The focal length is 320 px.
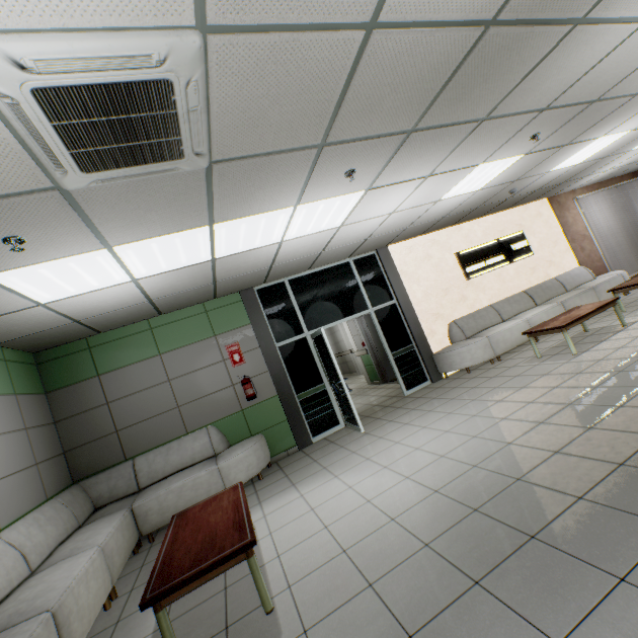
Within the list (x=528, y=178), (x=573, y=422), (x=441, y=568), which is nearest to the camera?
(x=441, y=568)

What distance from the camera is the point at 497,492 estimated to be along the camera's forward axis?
2678mm

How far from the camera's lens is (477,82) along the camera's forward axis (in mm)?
2857

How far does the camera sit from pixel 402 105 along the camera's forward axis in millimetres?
2765

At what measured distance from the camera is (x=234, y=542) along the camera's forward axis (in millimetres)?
2426

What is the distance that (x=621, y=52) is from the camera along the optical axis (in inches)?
130

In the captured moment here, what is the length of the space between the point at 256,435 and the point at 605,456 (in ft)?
15.7

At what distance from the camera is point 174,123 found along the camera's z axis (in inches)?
77.5

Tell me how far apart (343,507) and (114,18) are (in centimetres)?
401

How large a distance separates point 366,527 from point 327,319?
4431 mm

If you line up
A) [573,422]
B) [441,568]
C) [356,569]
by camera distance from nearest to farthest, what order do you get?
1. [441,568]
2. [356,569]
3. [573,422]

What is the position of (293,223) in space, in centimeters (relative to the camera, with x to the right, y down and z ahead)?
(-34, -126, 425)

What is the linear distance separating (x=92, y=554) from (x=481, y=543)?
11.8 feet

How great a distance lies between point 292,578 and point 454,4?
421 cm

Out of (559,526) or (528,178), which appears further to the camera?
(528,178)

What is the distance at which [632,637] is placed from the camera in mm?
1395

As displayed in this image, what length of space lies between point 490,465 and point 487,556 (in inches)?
46.2

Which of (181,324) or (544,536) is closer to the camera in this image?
(544,536)

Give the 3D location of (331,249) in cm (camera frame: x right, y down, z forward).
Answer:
(24, -131, 612)

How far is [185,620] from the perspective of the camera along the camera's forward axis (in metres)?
2.62

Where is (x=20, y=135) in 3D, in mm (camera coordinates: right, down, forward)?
(-1587, -978, 1713)

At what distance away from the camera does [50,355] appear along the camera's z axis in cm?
535
